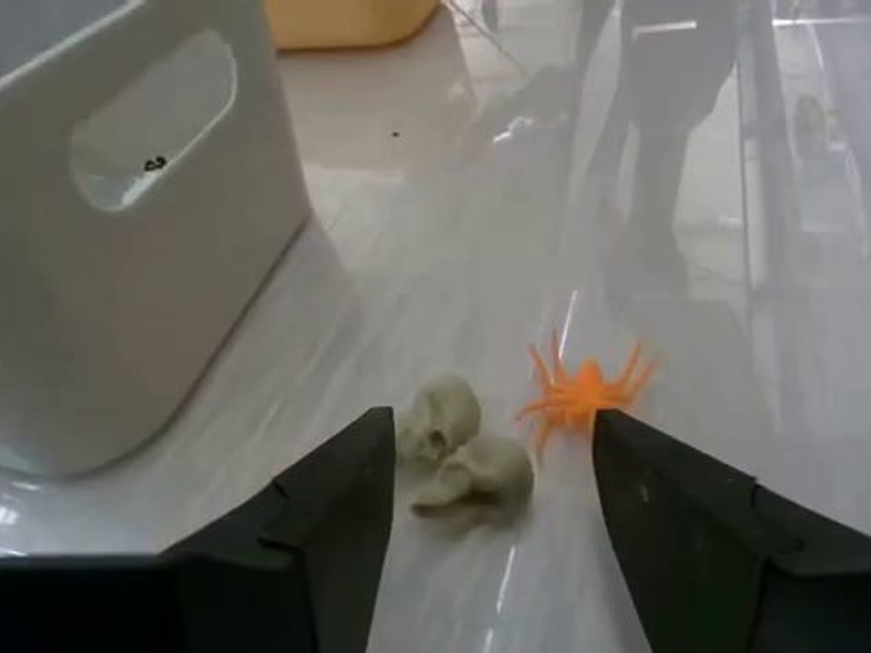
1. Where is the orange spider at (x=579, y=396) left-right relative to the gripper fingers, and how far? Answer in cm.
Best guess: 2.0 cm to the right.
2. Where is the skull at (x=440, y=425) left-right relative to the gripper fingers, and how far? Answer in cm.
Best guess: 1.1 cm to the left.
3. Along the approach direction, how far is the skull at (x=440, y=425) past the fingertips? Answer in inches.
I'd say 0.4 in.
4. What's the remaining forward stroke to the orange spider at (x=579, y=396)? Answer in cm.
2.1 cm along the approach axis.
